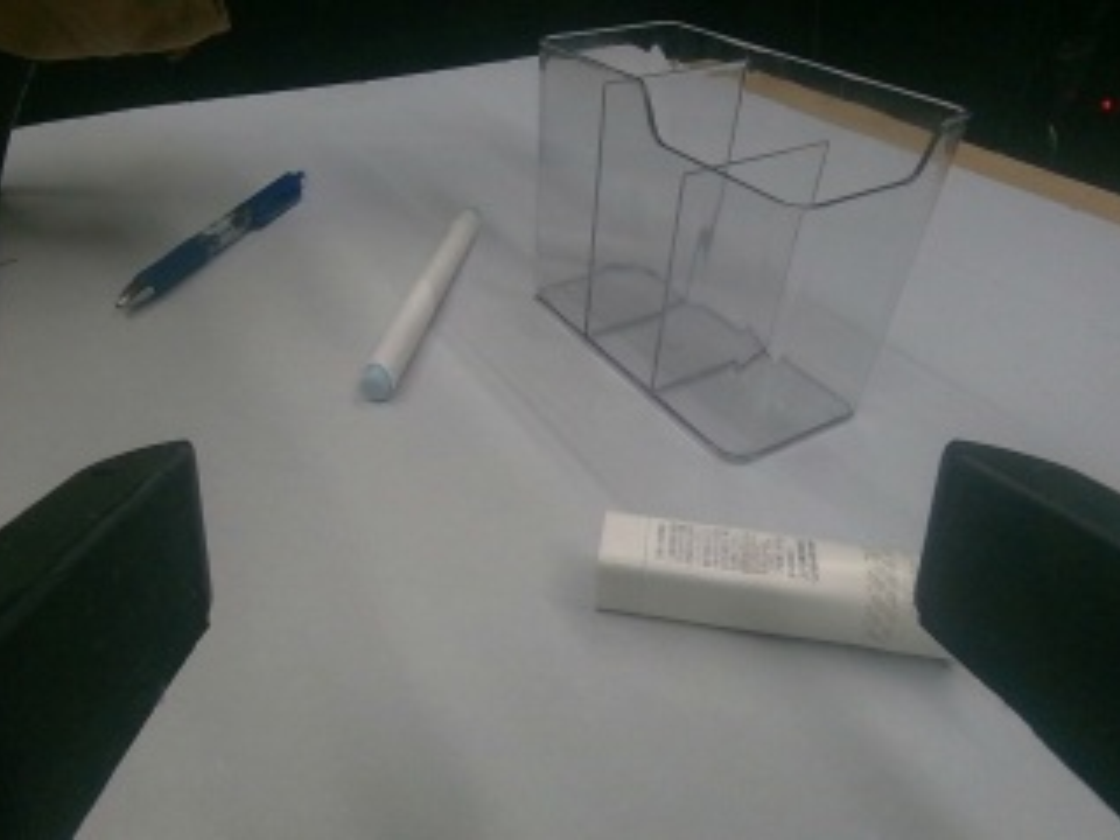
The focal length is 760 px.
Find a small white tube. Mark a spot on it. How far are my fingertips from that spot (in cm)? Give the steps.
Where the fingertips would meet: at (539, 463), depth: about 11.2 cm
Small white tube: at (694, 572), depth: about 18.4 cm
Forward = object depth - fingertip depth = 18.4 - 11.2 = 7.2 cm
Right of the fingertips: about 4.3 cm
Down from the fingertips: about 3.1 cm
Total distance = sqrt(forward^2 + right^2 + down^2) = sqrt(7.2^2 + 4.3^2 + 3.1^2) = 8.9 cm
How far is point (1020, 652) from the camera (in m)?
0.078
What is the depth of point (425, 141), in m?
0.484
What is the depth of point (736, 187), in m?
0.201
